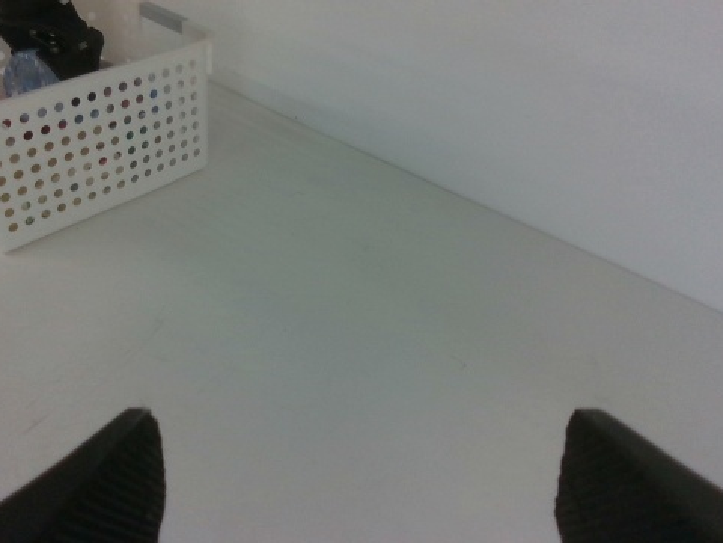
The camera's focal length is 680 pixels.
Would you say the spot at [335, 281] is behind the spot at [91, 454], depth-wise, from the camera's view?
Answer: Yes.
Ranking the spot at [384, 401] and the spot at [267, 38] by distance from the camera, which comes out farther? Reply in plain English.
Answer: It would be the spot at [267, 38].
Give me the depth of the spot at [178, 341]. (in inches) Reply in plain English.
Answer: Its depth is about 21.3 inches.
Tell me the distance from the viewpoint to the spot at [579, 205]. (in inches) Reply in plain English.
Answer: 26.0 inches from the camera.
